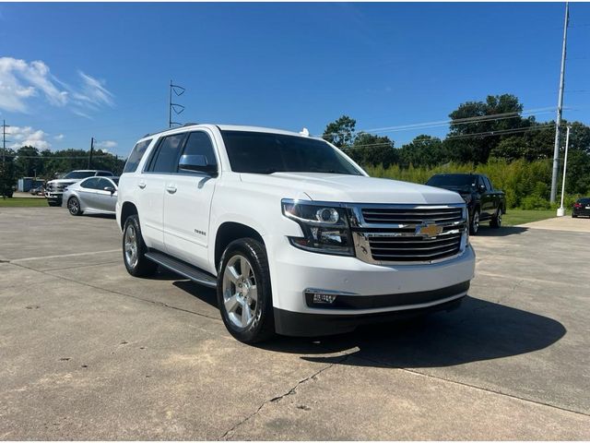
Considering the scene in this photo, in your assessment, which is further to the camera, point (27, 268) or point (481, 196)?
point (481, 196)

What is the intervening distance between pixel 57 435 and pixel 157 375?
2.84ft

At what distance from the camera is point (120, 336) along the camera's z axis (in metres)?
4.21

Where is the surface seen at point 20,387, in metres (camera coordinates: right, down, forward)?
(-1.85, 1.12, 3.18)

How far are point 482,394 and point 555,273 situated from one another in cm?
590

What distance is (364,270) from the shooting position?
11.3ft

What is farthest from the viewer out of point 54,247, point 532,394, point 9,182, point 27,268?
point 9,182

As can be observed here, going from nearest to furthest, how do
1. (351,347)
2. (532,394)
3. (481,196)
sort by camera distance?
(532,394) < (351,347) < (481,196)

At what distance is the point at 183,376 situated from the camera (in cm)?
340

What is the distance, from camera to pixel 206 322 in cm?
469

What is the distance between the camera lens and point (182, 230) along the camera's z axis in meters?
5.20

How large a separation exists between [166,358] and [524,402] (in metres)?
2.62

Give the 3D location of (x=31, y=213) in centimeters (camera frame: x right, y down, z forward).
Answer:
(-1011, -30, 1806)

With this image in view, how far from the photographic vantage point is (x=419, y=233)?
375 cm

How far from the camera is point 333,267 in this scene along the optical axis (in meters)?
3.44

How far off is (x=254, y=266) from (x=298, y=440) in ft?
4.95

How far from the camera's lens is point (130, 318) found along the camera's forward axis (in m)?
4.74

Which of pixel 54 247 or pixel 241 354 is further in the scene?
pixel 54 247

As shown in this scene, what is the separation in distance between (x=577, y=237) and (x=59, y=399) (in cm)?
1568

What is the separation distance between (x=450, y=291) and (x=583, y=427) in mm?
1391

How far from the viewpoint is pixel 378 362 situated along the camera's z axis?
377 cm

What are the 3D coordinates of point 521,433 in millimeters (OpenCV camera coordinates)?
(1324, 1238, 2750)

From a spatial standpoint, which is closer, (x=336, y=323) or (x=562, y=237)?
(x=336, y=323)
